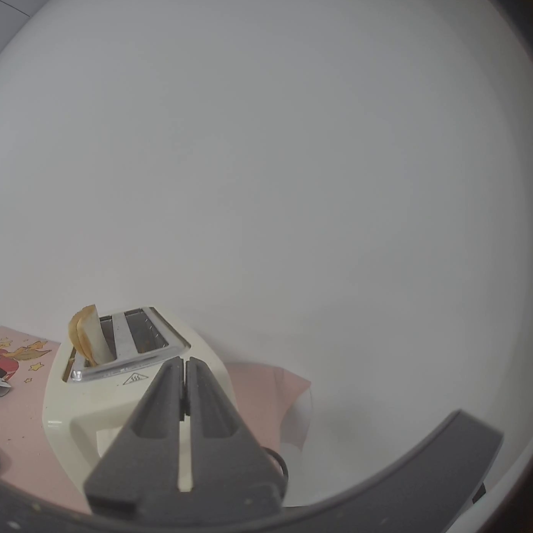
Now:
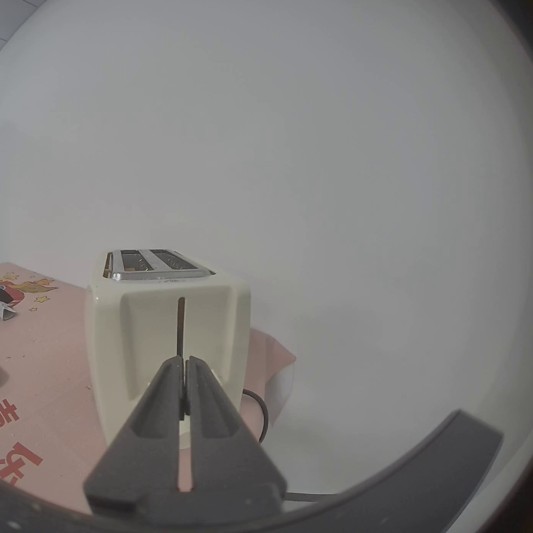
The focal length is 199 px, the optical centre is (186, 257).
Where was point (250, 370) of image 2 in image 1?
[260, 415]
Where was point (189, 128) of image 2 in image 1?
[147, 165]
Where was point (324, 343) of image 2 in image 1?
[336, 361]
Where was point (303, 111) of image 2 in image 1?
[261, 121]
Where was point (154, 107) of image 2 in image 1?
[109, 149]
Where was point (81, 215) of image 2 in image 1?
[59, 273]
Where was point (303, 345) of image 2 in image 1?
[315, 368]
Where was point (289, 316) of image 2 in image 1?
[293, 343]
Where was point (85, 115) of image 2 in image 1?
[46, 169]
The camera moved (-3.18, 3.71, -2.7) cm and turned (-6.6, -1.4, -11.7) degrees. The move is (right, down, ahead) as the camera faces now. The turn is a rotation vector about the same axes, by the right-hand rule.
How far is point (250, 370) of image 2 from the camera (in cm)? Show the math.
In image 1: (260, 415)
Lens distortion: too large to triangulate
Estimated depth ≈ 25.9 cm
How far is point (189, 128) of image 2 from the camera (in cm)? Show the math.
In image 1: (147, 165)
Lens distortion: too large to triangulate
Estimated depth ≈ 37.5 cm
